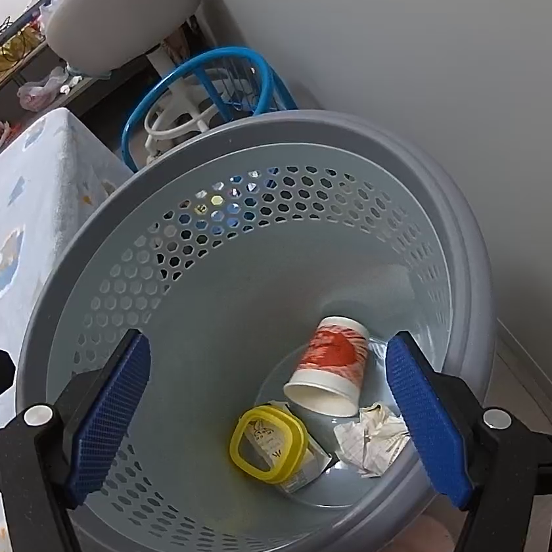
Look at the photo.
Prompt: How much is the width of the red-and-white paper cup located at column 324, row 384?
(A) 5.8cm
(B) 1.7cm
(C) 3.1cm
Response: (A)

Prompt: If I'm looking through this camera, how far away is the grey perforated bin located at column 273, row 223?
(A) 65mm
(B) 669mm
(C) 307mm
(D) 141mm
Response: (C)

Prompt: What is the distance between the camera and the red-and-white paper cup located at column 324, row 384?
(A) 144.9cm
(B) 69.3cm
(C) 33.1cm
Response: (C)

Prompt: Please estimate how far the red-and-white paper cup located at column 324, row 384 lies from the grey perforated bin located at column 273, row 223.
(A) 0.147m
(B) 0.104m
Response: (A)

